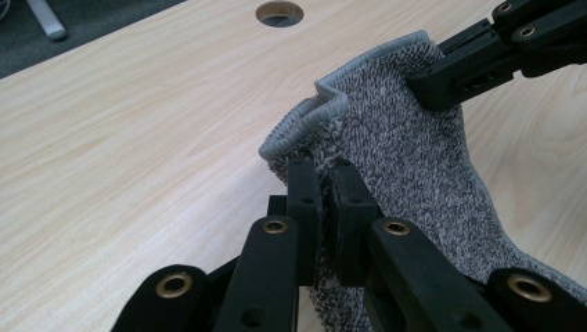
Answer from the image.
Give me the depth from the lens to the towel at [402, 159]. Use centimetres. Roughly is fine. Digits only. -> 15
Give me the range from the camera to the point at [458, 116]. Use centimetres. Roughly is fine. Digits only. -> 16
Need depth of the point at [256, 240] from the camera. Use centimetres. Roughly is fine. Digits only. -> 7
